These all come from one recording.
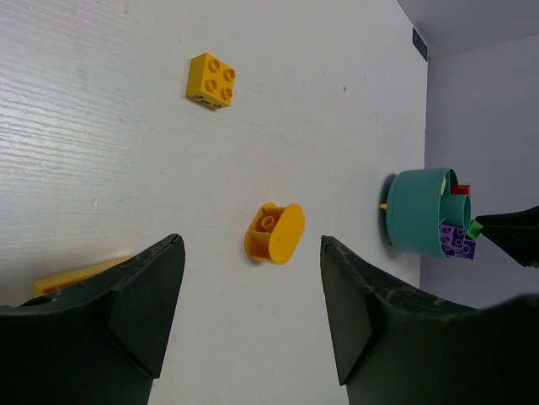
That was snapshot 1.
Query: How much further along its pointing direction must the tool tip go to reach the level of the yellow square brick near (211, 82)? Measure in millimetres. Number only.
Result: 154
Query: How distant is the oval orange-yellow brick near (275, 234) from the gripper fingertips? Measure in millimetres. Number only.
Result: 154
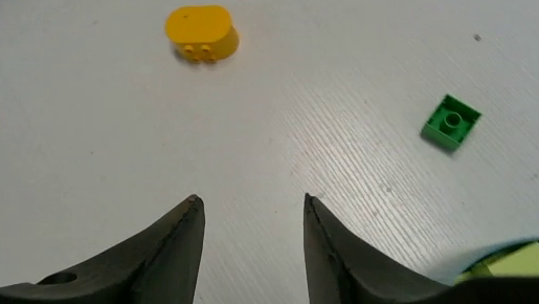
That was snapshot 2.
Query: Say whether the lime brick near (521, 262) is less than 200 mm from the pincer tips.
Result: Yes
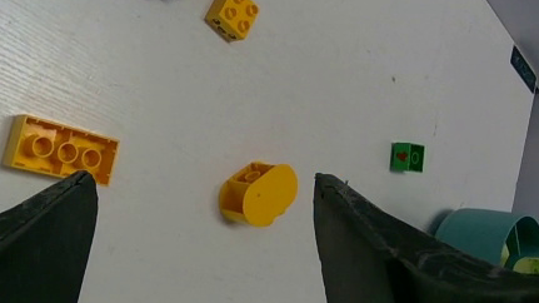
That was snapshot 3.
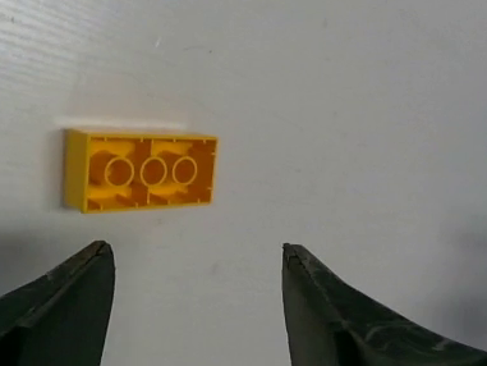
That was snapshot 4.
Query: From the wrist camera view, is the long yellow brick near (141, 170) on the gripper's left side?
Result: Yes
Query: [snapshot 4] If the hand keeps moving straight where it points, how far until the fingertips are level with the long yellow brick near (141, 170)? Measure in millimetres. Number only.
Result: 59
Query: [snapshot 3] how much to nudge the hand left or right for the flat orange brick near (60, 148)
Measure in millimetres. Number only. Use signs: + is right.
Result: -95
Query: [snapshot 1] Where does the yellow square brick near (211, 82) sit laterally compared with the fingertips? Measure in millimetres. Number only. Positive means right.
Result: -36
